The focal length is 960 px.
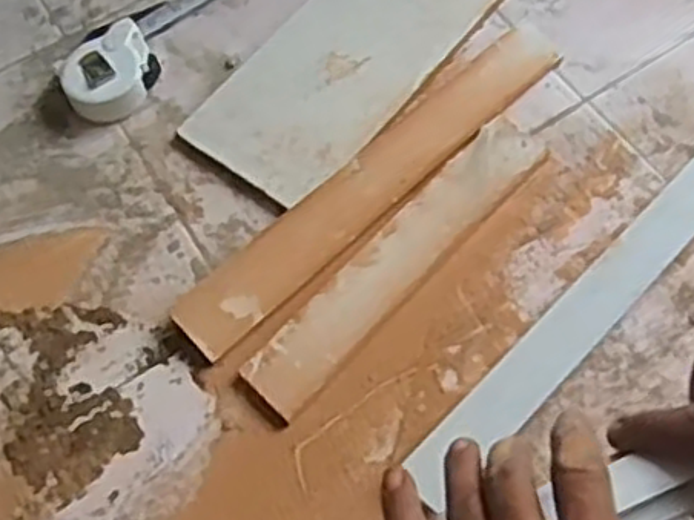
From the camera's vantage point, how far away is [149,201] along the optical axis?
709 millimetres

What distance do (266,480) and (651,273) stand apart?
0.287 m

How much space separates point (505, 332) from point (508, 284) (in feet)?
0.113

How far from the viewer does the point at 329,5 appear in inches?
30.53

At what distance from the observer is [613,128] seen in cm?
70.8

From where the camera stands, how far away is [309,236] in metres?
0.671

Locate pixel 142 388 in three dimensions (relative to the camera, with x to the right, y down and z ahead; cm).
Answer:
(-13.5, 8.3, 64.5)

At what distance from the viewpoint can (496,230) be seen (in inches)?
26.49

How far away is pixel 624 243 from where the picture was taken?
2.140ft

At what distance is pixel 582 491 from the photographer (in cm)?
37.2

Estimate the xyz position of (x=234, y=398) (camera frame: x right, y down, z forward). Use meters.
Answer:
(-0.073, 0.088, 0.632)

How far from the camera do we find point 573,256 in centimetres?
66.1

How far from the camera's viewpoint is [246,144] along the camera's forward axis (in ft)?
2.332

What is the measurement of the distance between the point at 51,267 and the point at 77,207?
50 mm

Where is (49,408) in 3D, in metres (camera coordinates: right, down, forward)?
(-0.195, 0.096, 0.644)
